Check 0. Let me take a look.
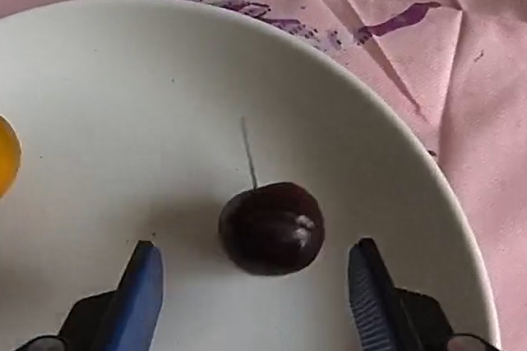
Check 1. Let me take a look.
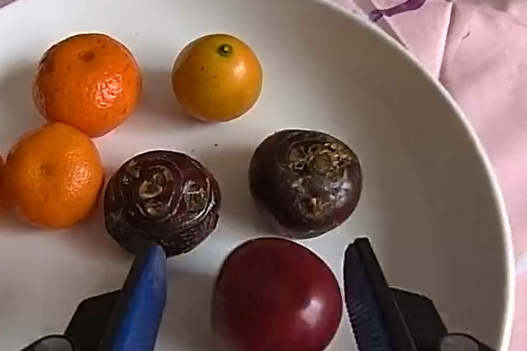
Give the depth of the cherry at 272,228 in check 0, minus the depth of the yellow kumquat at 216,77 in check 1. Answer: -4.9 centimeters
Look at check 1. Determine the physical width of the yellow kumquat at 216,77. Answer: approximately 3.6 centimeters
